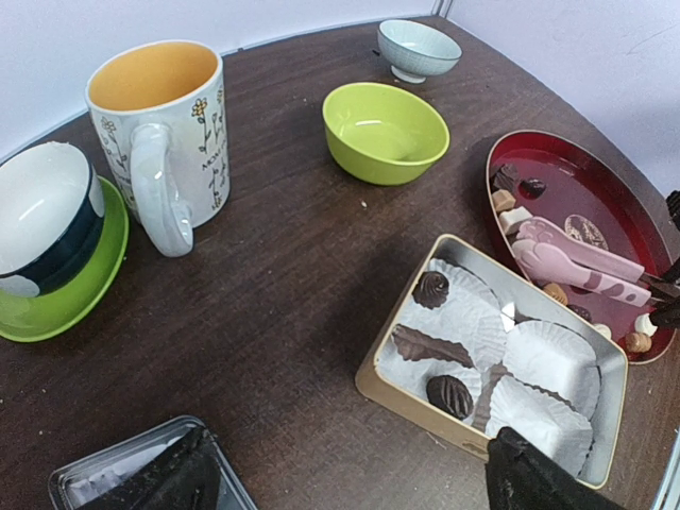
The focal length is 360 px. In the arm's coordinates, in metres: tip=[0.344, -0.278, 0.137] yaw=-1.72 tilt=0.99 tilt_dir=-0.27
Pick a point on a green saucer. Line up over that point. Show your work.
Green saucer: pixel (40, 326)
Spot straight below the gripper: (315, 458)
Gap right in the picture ≈ -0.205 m
Gap up in the picture ≈ 0.056 m
Picture right, in the arm's axes = (cos(yaw), sin(yaw)) = (cos(-1.72), sin(-1.72)) = (-0.149, -0.989)
Picture up, in the arm's axes = (-sin(yaw), cos(yaw)) = (0.989, -0.149)
Move = gap right × picture right + gap up × picture up = -0.205 × (-0.149, -0.989) + 0.056 × (0.989, -0.149) = (0.086, 0.194) m
New position = tip + move = (0.344, -0.278) + (0.086, 0.194) = (0.430, -0.084) m
Length of the move = √(0.086² + 0.194²) = 0.212 m
Lined up before the move (within 0.02 m)? 0.212 ≥ 0.02, so no
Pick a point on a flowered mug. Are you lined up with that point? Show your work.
Flowered mug: pixel (156, 96)
Spot straight below the gripper: (315, 458)
Gap right in the picture ≈ -0.135 m
Gap up in the picture ≈ 0.205 m
Picture right, in the arm's axes = (cos(yaw), sin(yaw)) = (cos(-1.72), sin(-1.72)) = (-0.149, -0.989)
Picture up, in the arm's axes = (-sin(yaw), cos(yaw)) = (0.989, -0.149)
Move = gap right × picture right + gap up × picture up = -0.135 × (-0.149, -0.989) + 0.205 × (0.989, -0.149) = (0.223, 0.103) m
New position = tip + move = (0.344, -0.278) + (0.223, 0.103) = (0.567, -0.175) m
Length of the move = √(0.223² + 0.103²) = 0.246 m
Lined up (within 0.02 m)? 0.246 ≥ 0.02, so no
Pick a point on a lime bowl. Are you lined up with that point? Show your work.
Lime bowl: pixel (386, 135)
Spot straight below the gripper: (315, 458)
Gap right in the picture ≈ 0.052 m
Gap up in the picture ≈ 0.282 m
Picture right, in the arm's axes = (cos(yaw), sin(yaw)) = (cos(-1.72), sin(-1.72)) = (-0.149, -0.989)
Picture up, in the arm's axes = (-sin(yaw), cos(yaw)) = (0.989, -0.149)
Move = gap right × picture right + gap up × picture up = 0.052 × (-0.149, -0.989) + 0.282 × (0.989, -0.149) = (0.271, -0.093) m
New position = tip + move = (0.344, -0.278) + (0.271, -0.093) = (0.615, -0.371) m
Length of the move = √(0.271² + (-0.093)²) = 0.287 m
Lined up (within 0.02 m)? 0.287 ≥ 0.02, so no
